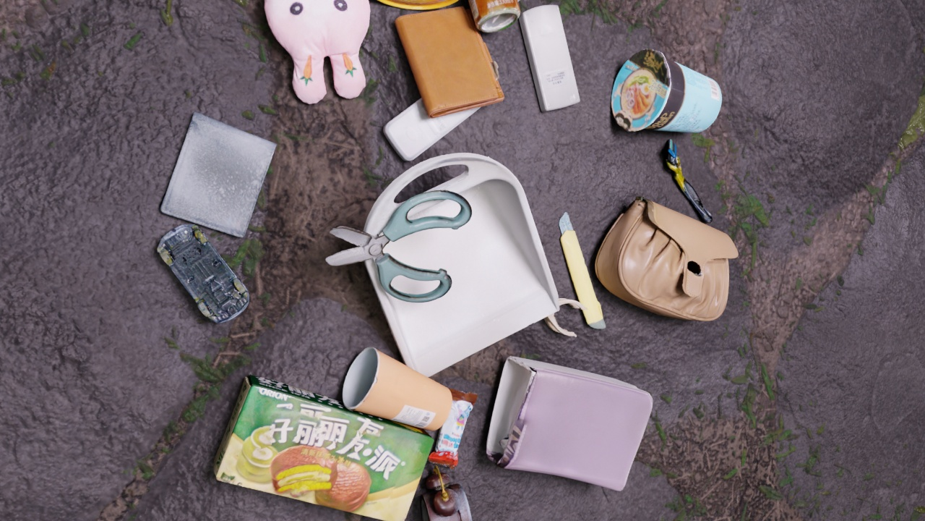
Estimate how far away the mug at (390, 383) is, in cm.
82.4
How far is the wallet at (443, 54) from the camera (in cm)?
82.4
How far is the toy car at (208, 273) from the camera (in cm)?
75.7
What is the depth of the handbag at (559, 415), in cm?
89.7
